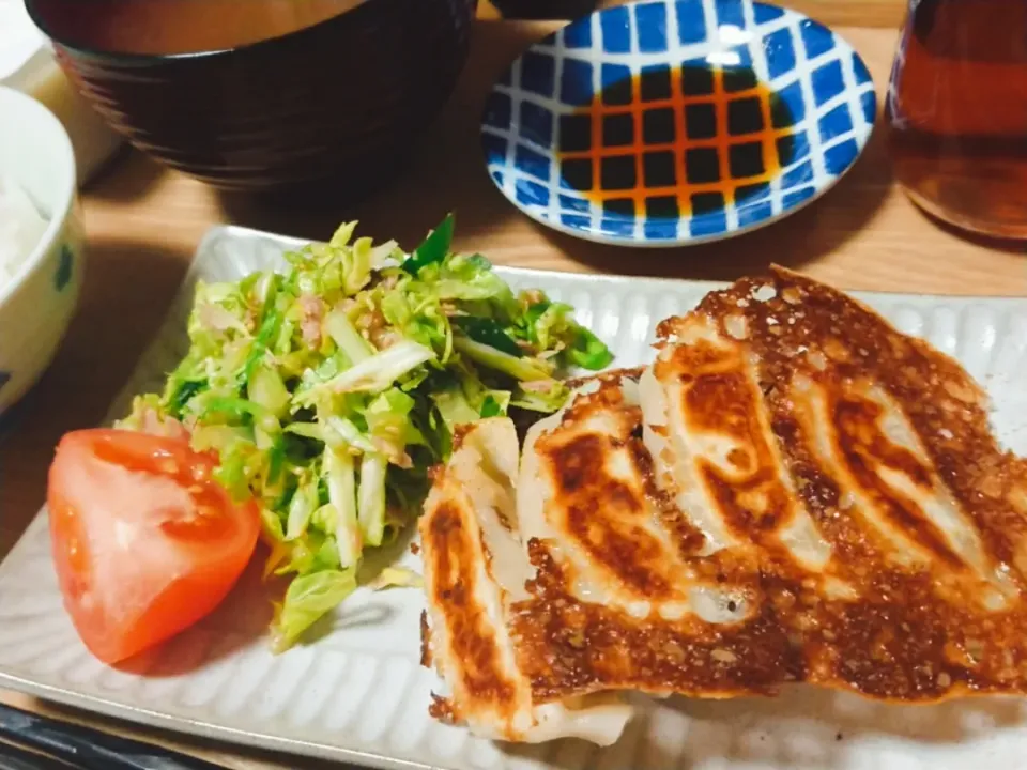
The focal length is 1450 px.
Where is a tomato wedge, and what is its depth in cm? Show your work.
Location: (141, 538)
Edge pixels: (122, 431), (161, 641)
Apparent span = √((161 - 122)² + (641 - 431)²) = 214 px
Actual span ≈ 4.6 cm
Distance = focal length × actual span / apparent span = 1450 × 4.6 / 214 = 31.2 cm
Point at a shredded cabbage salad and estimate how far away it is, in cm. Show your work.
Location: (355, 390)
Edge pixels: (218, 480), (539, 292)
Apparent span = √((539 - 218)² + (480 - 292)²) = 372 px
Actual span ≈ 8.9 cm
Distance = focal length × actual span / apparent span = 1450 × 8.9 / 372 = 34.7 cm
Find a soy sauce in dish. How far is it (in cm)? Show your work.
Location: (676, 142)
Edge pixels: (561, 157), (792, 125)
Apparent span = √((792 - 561)² + (157 - 125)²) = 233 px
Actual span ≈ 6.5 cm
Distance = focal length × actual span / apparent span = 1450 × 6.5 / 233 = 40.5 cm
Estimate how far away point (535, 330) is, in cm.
35.3
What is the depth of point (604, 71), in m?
0.429
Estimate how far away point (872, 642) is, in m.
0.269
